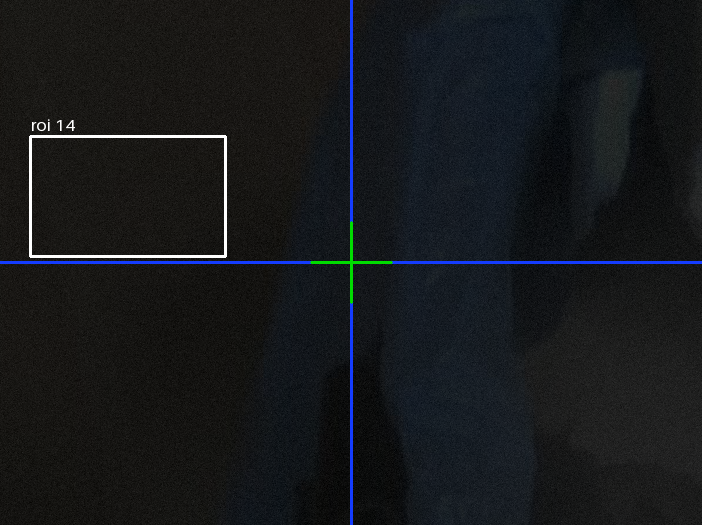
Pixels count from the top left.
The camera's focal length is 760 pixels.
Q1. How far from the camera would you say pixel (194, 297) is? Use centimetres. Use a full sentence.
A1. The distance from the camera to pixel (194, 297) is 39.6 centimetres.

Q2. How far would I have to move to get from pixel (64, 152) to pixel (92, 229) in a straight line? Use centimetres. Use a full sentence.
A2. As the crow flies, pixel (64, 152) to pixel (92, 229) is 3.6 centimetres.

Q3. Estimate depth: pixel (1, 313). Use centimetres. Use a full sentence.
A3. Pixel (1, 313) appears at a camera distance of 37.4 centimetres.

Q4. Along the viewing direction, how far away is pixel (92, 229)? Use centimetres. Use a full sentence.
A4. The picture puts pixel (92, 229) at a depth of 39.5 centimetres.

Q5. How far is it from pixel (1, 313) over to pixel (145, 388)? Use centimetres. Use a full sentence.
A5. Pixel (1, 313) and pixel (145, 388) sit about 7.5 centimetres from each other.

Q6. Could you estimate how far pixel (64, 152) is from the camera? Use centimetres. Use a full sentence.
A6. In camera coordinates, pixel (64, 152) has a depth of 40.4 centimetres.

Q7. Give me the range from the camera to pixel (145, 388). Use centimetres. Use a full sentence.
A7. The distance between the lens and pixel (145, 388) is 37.9 centimetres.

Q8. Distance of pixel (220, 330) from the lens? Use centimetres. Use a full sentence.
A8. In camera coordinates, pixel (220, 330) has a depth of 39.3 centimetres.

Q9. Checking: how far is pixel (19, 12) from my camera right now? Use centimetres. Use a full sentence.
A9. The camera is separated from pixel (19, 12) by 42.2 centimetres.

